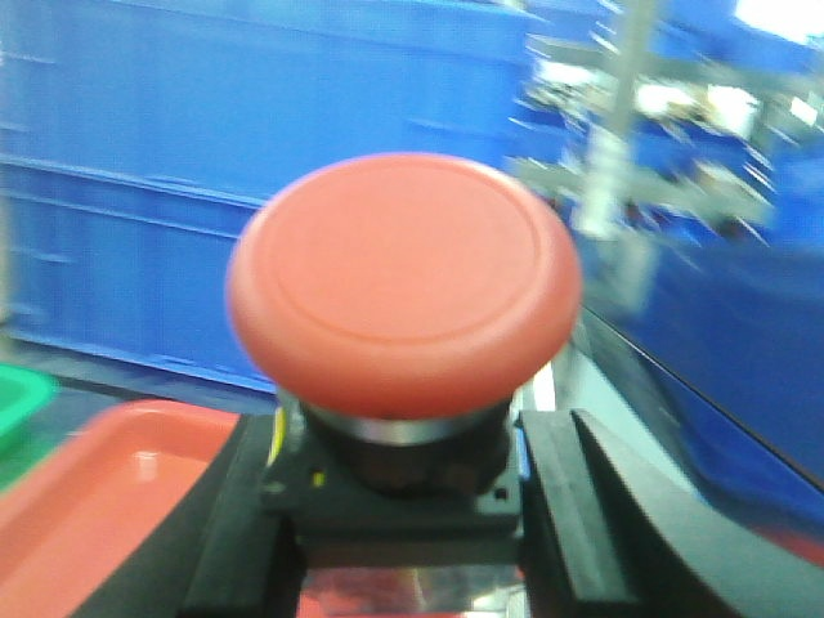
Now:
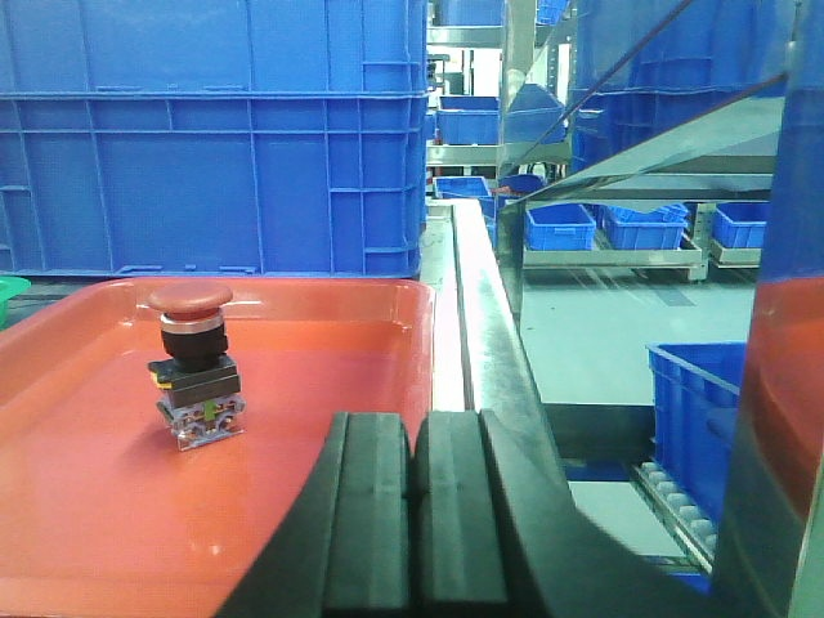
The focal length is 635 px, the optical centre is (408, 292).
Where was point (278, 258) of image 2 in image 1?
hidden
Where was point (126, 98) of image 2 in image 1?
[181, 193]
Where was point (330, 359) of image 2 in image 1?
hidden
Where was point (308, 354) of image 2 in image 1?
hidden
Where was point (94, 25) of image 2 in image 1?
[157, 112]
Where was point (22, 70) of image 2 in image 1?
[76, 145]
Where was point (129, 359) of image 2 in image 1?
[138, 527]
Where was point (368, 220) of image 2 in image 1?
hidden
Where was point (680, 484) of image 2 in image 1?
out of view
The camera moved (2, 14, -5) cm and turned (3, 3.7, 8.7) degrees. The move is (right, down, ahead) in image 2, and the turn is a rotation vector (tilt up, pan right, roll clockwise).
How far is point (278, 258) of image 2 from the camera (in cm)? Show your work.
Match in image 1: hidden, so can't triangulate
Estimated depth ≈ 57.1 cm
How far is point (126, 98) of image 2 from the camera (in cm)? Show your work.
Match in image 1: (181, 193)
Lens distortion: small
Corrected for the turn = (181, 193) rotated by (-3, -3.7, -8.7) degrees = (125, 264)
Shift in y = 264 - 98 = 166 px
Pixels from centre = 264 - 292 = -28 px
Depth = (focal length * move down - pixels from centre * move ahead) / shift = (635 * 14 - (-28) * (-5)) / 166 = (8890 - 140) / 166 = 8750 / 166 = 52.7 cm
